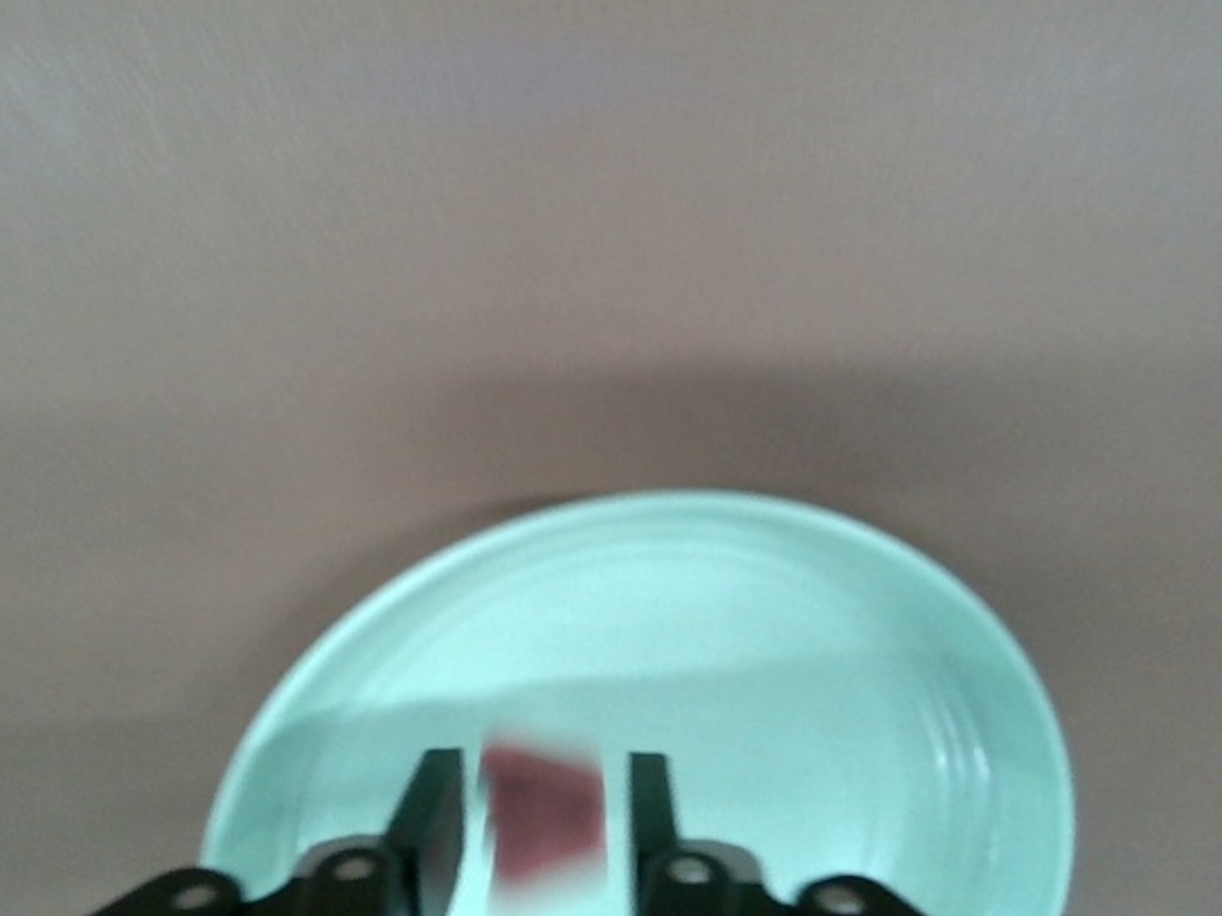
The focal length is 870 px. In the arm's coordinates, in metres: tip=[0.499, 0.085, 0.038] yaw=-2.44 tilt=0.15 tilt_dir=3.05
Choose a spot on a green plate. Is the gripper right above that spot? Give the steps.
Green plate: pixel (779, 622)
Going straight down, the gripper lands at: (549, 806)
Offset right in the picture ~ 0.056 m
Offset up in the picture ~ 0.018 m
Picture right, in the arm's axes = (cos(yaw), sin(yaw)) = (cos(-2.44), sin(-2.44)) = (-0.764, -0.645)
Picture up, in the arm's axes = (-sin(yaw), cos(yaw)) = (0.645, -0.764)
Move = offset right * picture right + offset up * picture up = 0.056 * (-0.764, -0.645) + 0.018 * (0.645, -0.764) = (-0.031, -0.050) m
Goal = tip + move = (0.499, 0.085) + (-0.031, -0.050) = (0.468, 0.035) m
Distance to move = sqrt((-0.031)**2 + (-0.050)**2) = 0.059 m
Lined up (within 0.02 m)? 0.059 >= 0.02, so no
